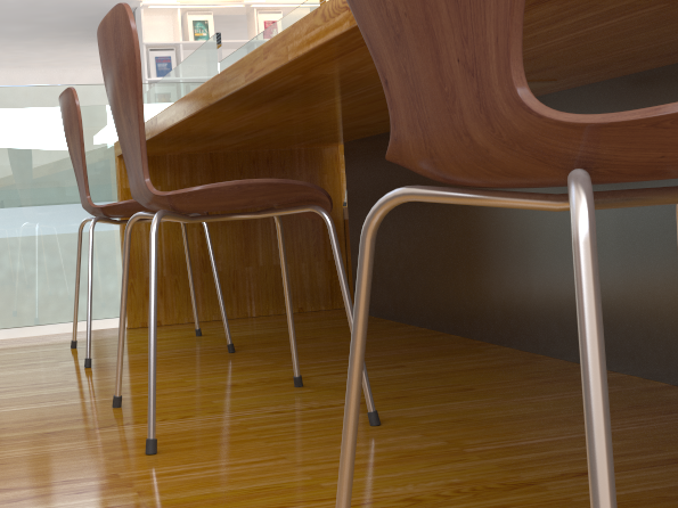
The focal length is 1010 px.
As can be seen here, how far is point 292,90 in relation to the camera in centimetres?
173

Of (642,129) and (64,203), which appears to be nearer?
(642,129)

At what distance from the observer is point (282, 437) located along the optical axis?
5.19 feet

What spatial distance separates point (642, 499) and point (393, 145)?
64 cm

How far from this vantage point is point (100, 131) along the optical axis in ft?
10.6

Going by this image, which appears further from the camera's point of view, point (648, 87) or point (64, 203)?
point (64, 203)

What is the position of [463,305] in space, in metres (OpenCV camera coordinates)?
(0.31, 0.13, 2.59)

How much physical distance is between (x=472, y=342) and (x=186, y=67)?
3.74 m

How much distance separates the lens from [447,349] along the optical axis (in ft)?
7.93

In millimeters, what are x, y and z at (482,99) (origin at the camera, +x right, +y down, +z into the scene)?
(86, -93, 611)

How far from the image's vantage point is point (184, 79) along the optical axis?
5.88 meters

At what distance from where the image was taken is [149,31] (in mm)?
9299

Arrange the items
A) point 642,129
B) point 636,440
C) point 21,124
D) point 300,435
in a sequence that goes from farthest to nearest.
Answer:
point 21,124
point 300,435
point 636,440
point 642,129

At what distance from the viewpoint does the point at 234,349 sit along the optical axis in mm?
2549

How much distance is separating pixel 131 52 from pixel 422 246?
1414mm

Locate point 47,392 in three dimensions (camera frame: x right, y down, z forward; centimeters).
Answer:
(-62, 29, 211)

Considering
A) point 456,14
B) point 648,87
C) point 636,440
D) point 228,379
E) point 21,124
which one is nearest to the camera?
point 456,14

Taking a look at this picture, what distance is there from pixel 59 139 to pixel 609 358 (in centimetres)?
192

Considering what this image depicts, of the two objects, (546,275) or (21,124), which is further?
(21,124)

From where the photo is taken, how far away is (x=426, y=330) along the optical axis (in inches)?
109

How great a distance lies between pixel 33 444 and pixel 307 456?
0.47 m

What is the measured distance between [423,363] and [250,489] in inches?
38.0

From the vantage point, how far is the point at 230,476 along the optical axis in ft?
4.49
